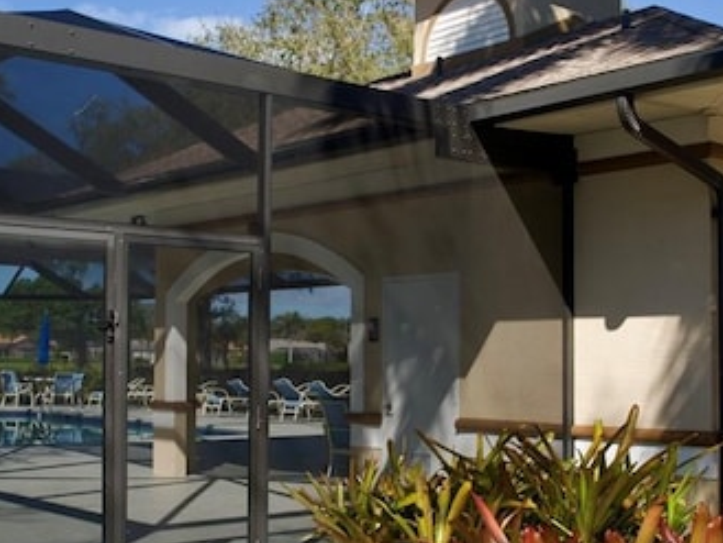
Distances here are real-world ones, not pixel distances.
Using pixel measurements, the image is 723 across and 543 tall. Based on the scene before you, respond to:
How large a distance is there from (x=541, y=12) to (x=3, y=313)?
773cm

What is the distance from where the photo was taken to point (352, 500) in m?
6.75

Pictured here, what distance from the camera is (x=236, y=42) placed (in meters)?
28.6

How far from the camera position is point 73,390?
609 centimetres

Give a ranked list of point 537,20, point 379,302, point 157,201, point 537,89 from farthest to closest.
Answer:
point 537,20 → point 379,302 → point 537,89 → point 157,201

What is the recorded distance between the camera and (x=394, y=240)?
8.88m

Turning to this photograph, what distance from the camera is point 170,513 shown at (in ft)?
22.6

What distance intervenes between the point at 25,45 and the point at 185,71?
3.15ft

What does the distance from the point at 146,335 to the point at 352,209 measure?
2.60m

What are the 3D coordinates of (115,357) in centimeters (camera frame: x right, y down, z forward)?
(-142, 50, 618)

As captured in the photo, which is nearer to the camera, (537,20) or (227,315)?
(227,315)

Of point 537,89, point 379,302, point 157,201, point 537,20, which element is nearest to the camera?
point 157,201

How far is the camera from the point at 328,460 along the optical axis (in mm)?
8192

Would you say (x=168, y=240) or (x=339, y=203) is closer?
(x=168, y=240)

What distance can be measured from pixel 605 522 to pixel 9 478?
3494mm

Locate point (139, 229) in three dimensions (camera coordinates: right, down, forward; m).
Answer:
(-1.30, -0.24, 6.31)

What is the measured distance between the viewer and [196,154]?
6.61m

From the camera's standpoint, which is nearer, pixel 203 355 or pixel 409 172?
pixel 203 355

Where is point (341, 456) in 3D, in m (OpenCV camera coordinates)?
(-0.16, 1.52, 8.53)

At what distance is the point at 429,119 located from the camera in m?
7.87

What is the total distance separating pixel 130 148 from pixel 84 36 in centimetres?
69

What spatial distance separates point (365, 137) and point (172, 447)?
2729 millimetres

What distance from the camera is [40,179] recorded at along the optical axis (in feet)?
19.9
